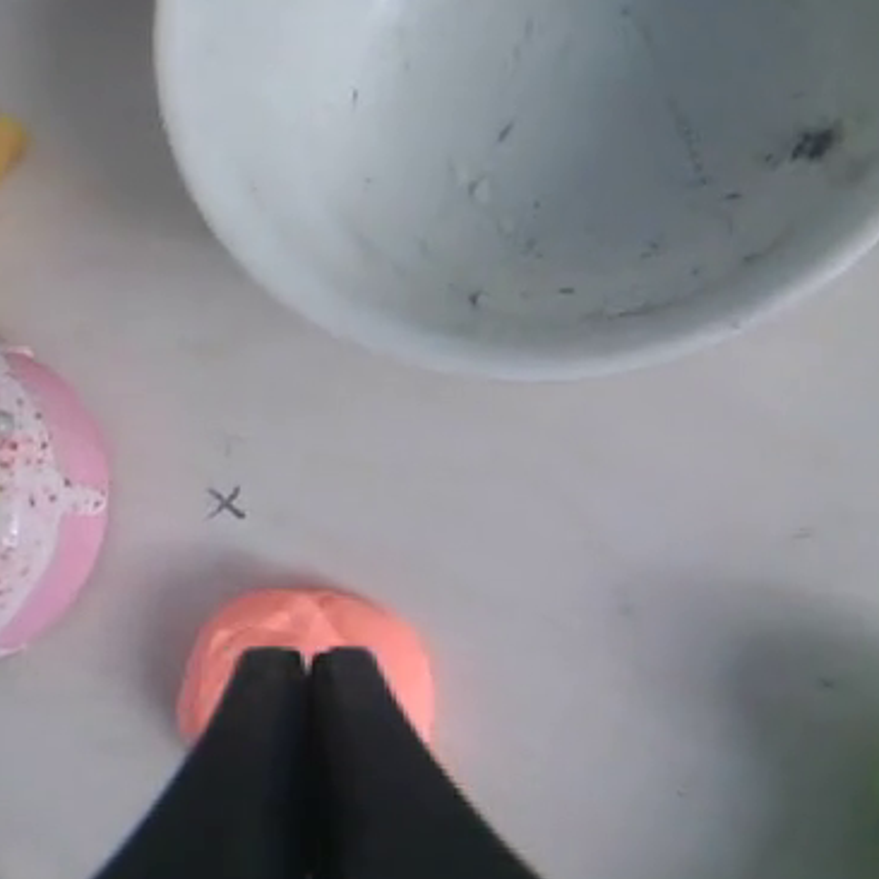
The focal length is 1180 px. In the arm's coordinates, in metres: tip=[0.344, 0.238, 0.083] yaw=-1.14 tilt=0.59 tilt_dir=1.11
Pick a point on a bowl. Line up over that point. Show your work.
Bowl: at (522, 128)
Where the gripper would land: (513, 644)
Offset right in the image ≈ 0.001 m
Offset up in the image ≈ 0.096 m
Image right, in the arm's axes = (cos(yaw), sin(yaw)) = (cos(-1.14), sin(-1.14)) = (0.418, -0.909)
Image up, in the arm's axes = (-sin(yaw), cos(yaw)) = (0.909, 0.418)
Move = offset right × image right + offset up × image up = 0.001 × (0.418, -0.909) + 0.096 × (0.909, 0.418) = (0.088, 0.039) m
New position = tip + move = (0.344, 0.238) + (0.088, 0.039) = (0.432, 0.277) m
Length of the move = √(0.088² + 0.039²) = 0.096 m
Lined up before moving (within 0.02 m)? 0.096 ≥ 0.02, so no
